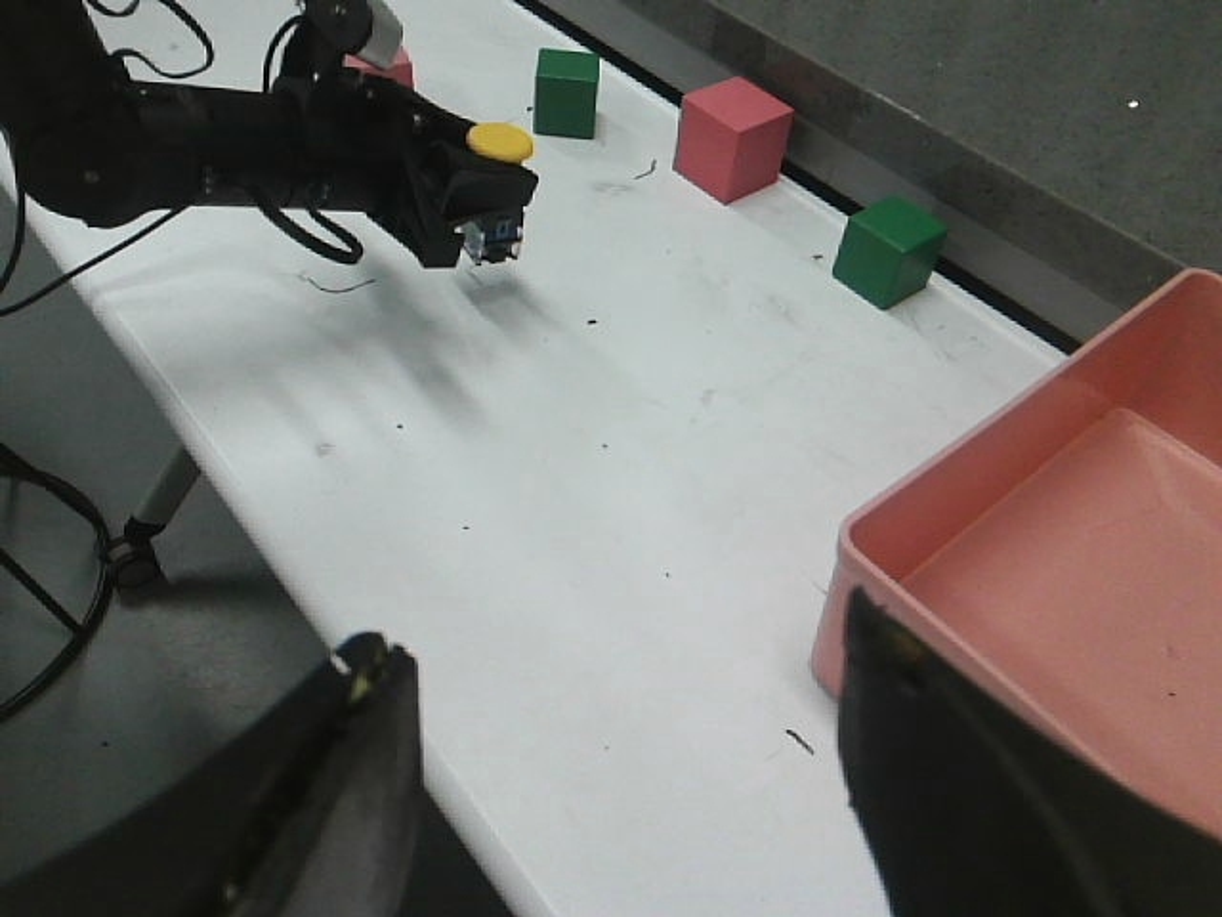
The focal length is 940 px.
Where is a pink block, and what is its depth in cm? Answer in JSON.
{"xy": [736, 125], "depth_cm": 67.2}
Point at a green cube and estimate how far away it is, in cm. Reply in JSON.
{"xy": [892, 239], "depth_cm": 61.0}
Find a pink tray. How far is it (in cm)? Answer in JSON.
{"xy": [1051, 553], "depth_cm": 50.2}
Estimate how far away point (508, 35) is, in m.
0.864
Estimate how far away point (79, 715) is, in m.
1.152
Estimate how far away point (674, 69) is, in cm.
79.6
